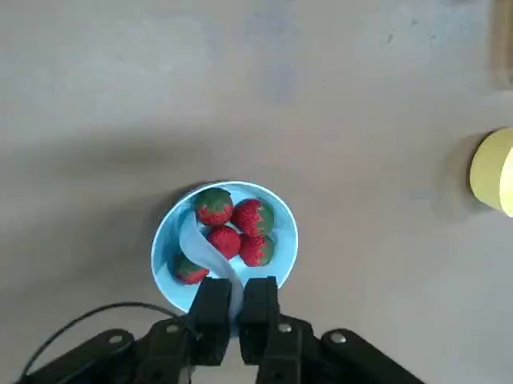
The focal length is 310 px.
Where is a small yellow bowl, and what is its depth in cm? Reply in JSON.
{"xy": [490, 176], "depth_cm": 36.1}
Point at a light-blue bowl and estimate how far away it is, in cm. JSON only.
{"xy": [180, 294], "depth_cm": 25.0}
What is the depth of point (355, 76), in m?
0.301
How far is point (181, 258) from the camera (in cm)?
25.0
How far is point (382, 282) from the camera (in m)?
0.392
